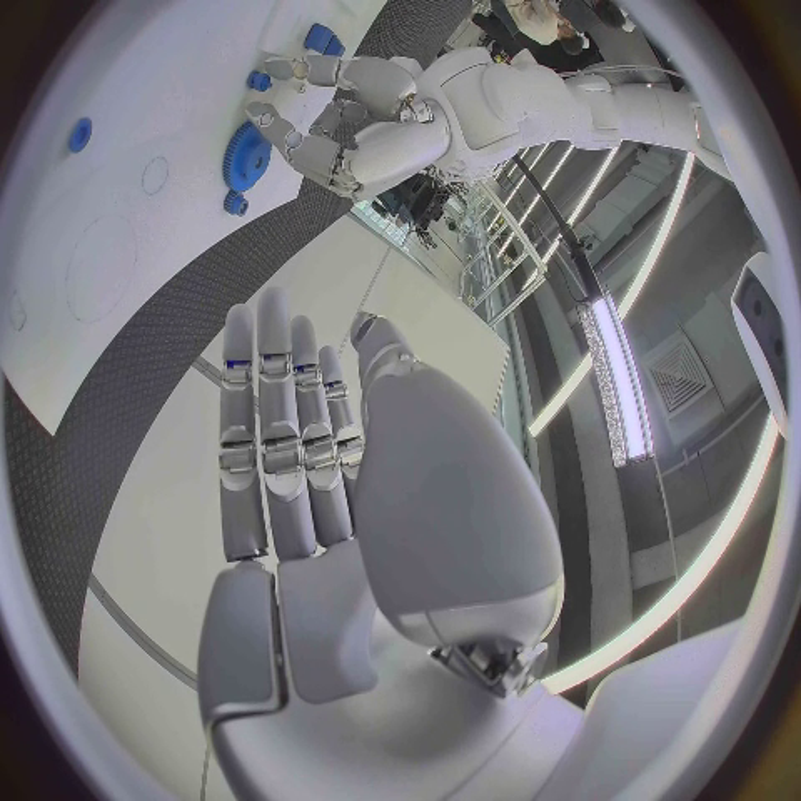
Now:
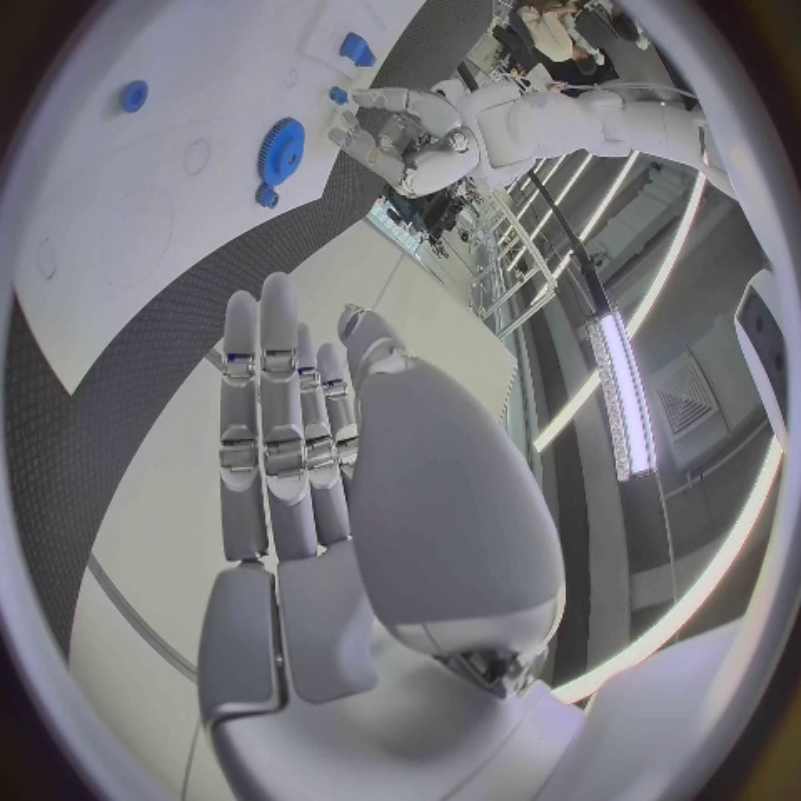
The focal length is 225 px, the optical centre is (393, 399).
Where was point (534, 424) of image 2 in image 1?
[529, 409]
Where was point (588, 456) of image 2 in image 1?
[583, 439]
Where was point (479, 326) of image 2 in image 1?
[470, 315]
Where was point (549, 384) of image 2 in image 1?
[542, 368]
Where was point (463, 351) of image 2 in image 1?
[453, 341]
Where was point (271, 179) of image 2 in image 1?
[238, 186]
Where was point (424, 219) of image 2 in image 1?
[410, 210]
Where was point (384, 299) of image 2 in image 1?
[372, 294]
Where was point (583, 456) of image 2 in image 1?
[578, 439]
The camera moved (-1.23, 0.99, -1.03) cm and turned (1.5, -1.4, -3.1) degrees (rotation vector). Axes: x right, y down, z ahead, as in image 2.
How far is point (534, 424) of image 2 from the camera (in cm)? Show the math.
Same point in image 1: (529, 409)
Lens distortion: too large to triangulate
Depth ~ 191.1 cm
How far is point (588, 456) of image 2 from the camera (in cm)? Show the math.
Same point in image 1: (583, 439)
Lens distortion: too large to triangulate
Depth ~ 149.9 cm
